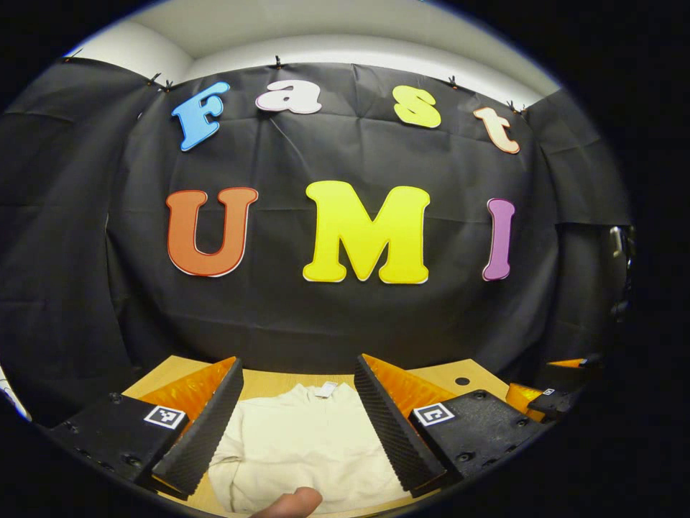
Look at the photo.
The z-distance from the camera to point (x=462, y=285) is 0.636 m.
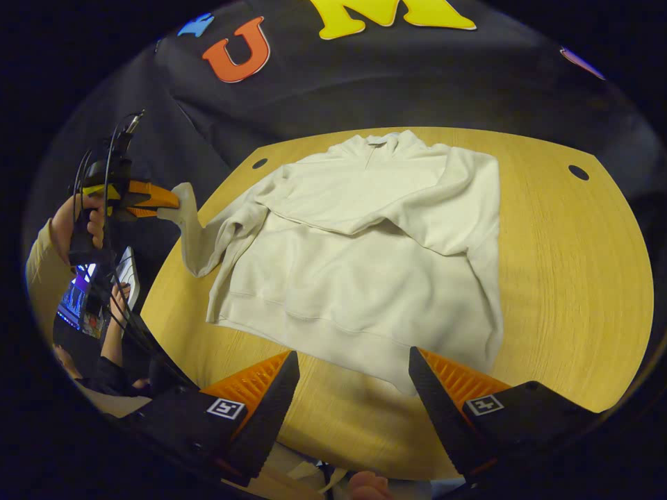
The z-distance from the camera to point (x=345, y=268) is 0.249 m.
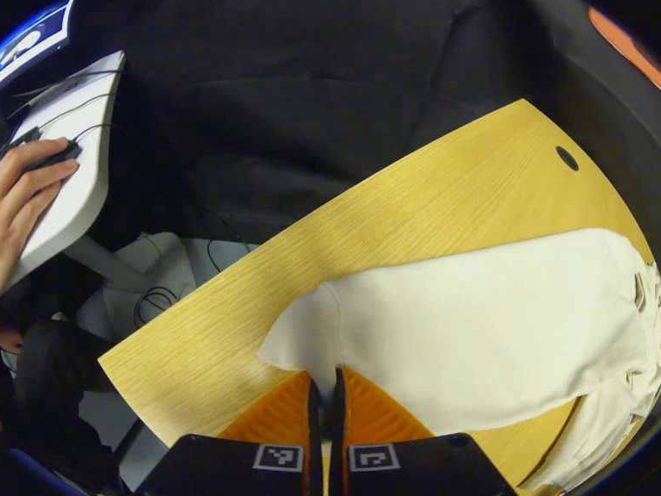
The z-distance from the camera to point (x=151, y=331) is 0.133 m.
